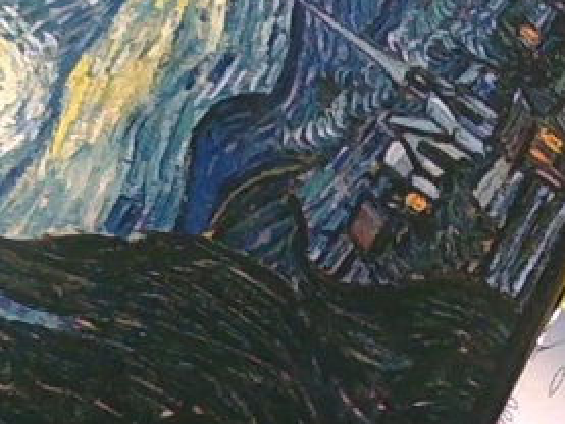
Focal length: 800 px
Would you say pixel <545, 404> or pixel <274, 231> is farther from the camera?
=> Pixel <545, 404> is further away.
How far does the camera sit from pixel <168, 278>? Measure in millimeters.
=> The camera is 105 mm from pixel <168, 278>.
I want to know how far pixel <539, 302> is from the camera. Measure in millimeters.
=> The depth is 119 mm.
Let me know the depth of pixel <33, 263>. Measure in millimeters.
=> It's about 100 mm away.
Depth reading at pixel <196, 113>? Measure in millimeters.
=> I'd estimate 117 mm.
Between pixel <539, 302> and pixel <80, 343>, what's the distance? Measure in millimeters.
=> About 67 mm apart.
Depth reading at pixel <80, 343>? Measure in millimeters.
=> About 97 mm.
